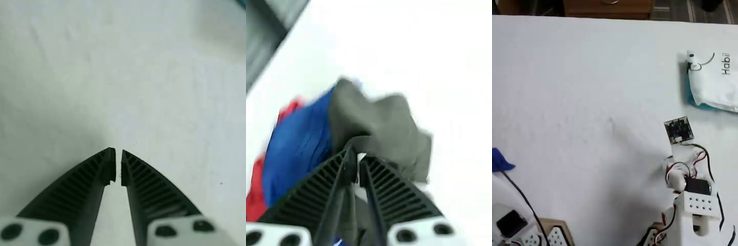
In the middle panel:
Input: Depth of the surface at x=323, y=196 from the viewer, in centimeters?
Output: Roughly 9.3 centimeters
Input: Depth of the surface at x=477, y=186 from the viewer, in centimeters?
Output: Roughly 29.1 centimeters
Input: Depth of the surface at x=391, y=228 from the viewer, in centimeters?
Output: Roughly 7.6 centimeters
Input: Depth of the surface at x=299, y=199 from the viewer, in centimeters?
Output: Roughly 9.0 centimeters
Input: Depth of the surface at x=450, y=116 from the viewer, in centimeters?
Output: Roughly 32.1 centimeters
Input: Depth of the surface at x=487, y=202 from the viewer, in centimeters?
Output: Roughly 28.4 centimeters
